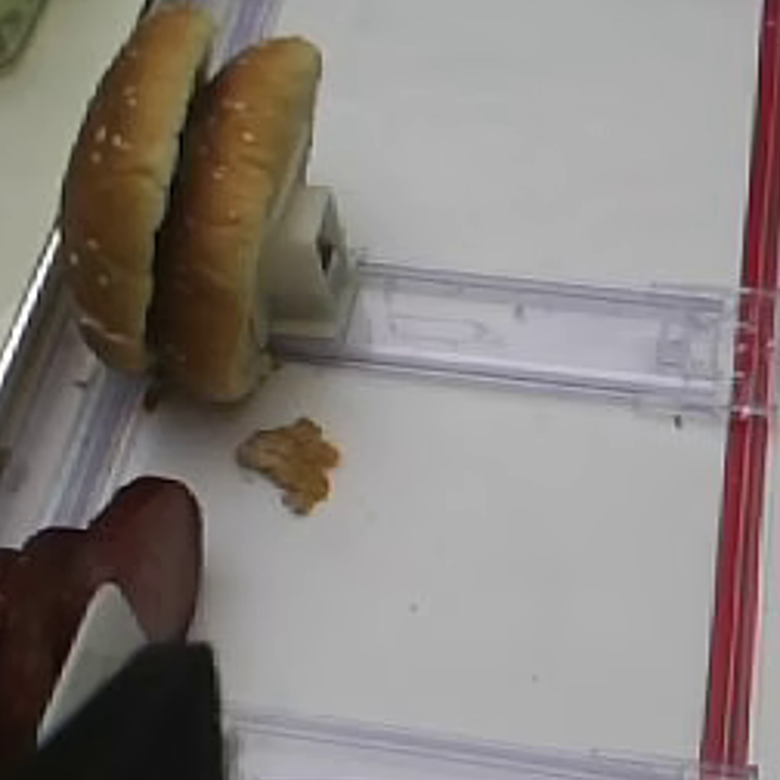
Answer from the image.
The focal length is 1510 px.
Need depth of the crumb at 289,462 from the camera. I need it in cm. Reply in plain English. The range from the camera to the crumb at 289,462 is 38.2 centimeters.
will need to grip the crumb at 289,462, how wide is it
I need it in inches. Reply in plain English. Measured across, the crumb at 289,462 comes to 1.0 inches.
